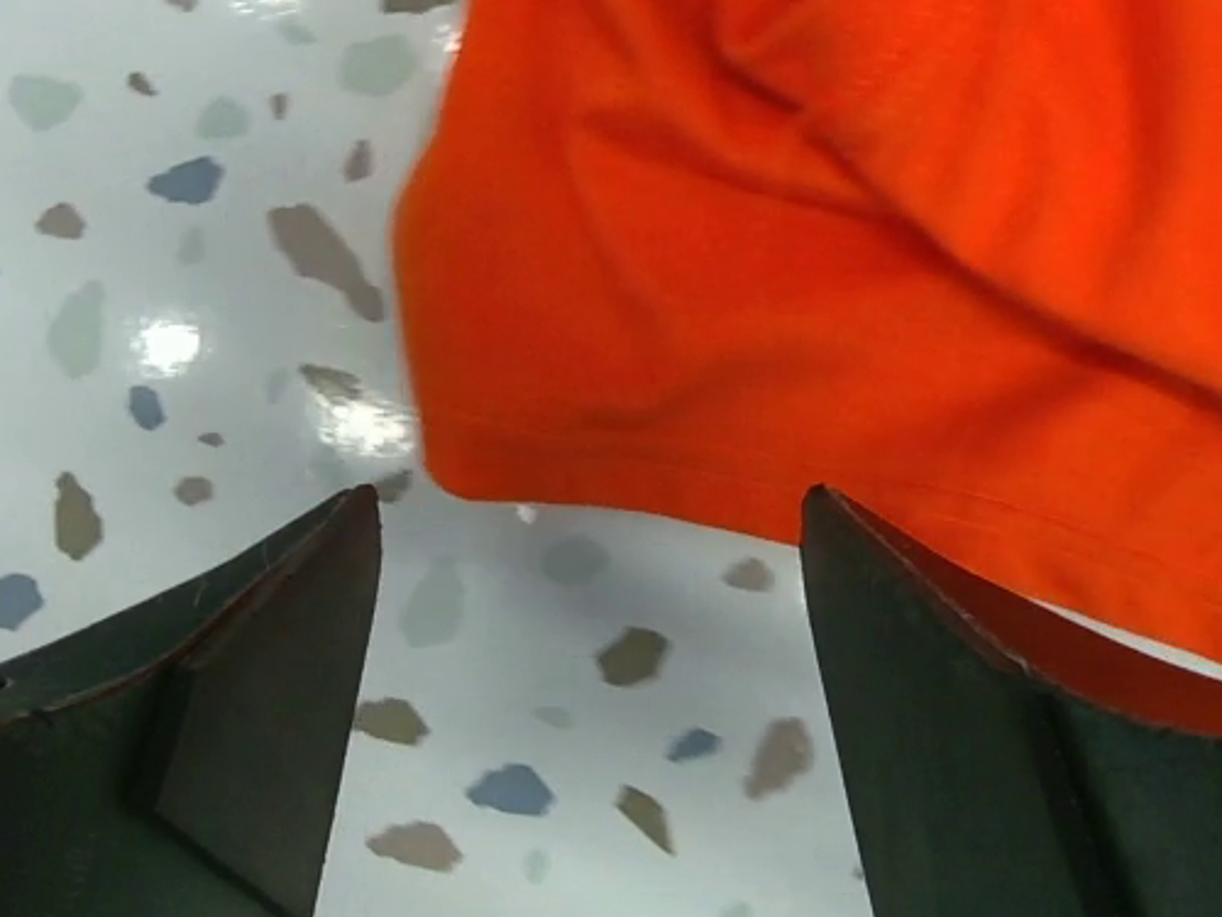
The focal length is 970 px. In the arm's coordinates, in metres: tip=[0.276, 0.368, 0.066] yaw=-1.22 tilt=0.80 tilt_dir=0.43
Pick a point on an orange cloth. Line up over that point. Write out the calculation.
Orange cloth: pixel (898, 150)
Where the gripper would land: (610, 469)
Gap right in the picture ≈ 0.052 m
Gap up in the picture ≈ 0.061 m
Picture right, in the arm's axes = (cos(yaw), sin(yaw)) = (cos(-1.22), sin(-1.22)) = (0.344, -0.939)
Picture up, in the arm's axes = (-sin(yaw), cos(yaw)) = (0.939, 0.344)
Move = gap right × picture right + gap up × picture up = 0.052 × (0.344, -0.939) + 0.061 × (0.939, 0.344) = (0.075, -0.028) m
Goal = tip + move = (0.276, 0.368) + (0.075, -0.028) = (0.351, 0.340) m
Length of the move = √(0.075² + (-0.028)²) = 0.080 m
Already lined up (within 0.02 m)? 0.080 ≥ 0.02, so no
